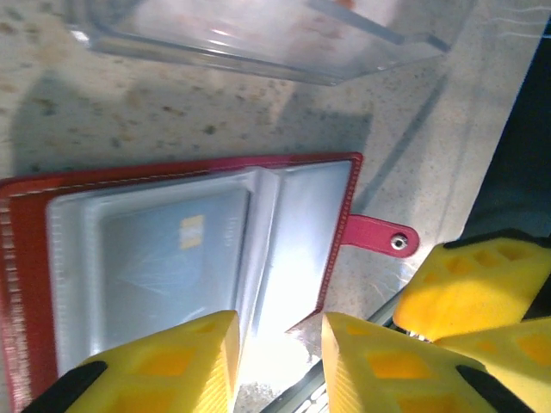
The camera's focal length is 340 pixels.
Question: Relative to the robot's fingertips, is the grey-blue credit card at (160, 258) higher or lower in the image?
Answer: Higher.

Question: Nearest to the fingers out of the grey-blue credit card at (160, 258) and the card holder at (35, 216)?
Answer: The grey-blue credit card.

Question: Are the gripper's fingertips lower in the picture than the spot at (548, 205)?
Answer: Yes.

